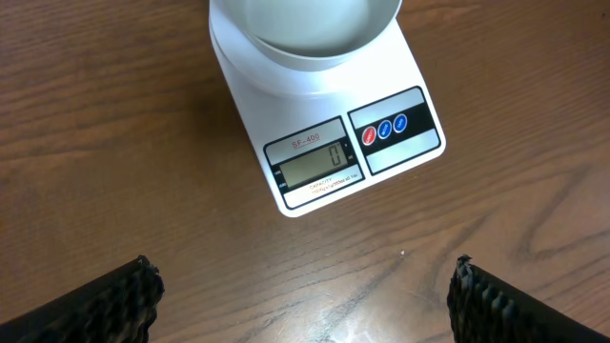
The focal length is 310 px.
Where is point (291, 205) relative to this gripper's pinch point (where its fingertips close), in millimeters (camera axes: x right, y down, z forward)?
(-12, -8, 146)

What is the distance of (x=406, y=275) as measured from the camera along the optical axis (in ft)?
0.851

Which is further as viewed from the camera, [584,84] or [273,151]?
[584,84]

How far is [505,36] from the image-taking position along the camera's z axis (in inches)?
11.60

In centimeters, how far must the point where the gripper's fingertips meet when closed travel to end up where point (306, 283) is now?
16.6

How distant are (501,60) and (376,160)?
0.166 meters

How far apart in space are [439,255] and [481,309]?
0.197 meters

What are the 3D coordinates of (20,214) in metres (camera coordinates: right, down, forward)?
(-0.223, 0.033, 0.238)

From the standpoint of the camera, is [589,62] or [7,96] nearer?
[7,96]

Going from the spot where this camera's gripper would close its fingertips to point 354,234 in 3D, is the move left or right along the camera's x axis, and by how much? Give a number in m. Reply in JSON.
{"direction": "right", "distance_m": 0.040}

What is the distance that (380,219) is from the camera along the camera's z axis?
0.862ft

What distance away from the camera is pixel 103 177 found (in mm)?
246

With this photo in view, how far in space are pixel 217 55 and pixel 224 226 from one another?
0.136m

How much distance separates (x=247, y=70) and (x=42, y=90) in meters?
0.174

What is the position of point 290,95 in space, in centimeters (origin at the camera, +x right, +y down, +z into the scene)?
(-1.3, -5.9, 23.8)

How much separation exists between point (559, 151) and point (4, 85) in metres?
0.484

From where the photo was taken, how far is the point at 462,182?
0.898 feet

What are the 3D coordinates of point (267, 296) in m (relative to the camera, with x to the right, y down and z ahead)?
(-0.032, 0.100, 0.247)

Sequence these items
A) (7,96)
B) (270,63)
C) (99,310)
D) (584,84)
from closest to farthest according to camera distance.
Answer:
(99,310) < (270,63) < (7,96) < (584,84)

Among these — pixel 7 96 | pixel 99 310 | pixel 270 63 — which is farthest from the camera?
pixel 7 96

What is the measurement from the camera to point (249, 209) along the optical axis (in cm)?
25.4

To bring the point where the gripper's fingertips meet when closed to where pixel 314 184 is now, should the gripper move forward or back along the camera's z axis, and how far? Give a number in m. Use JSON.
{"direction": "forward", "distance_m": 0.149}

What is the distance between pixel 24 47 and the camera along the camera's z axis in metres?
0.253

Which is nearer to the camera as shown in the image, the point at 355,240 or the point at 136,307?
the point at 136,307

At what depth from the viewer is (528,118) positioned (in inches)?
11.31

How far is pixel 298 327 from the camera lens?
24.7 centimetres
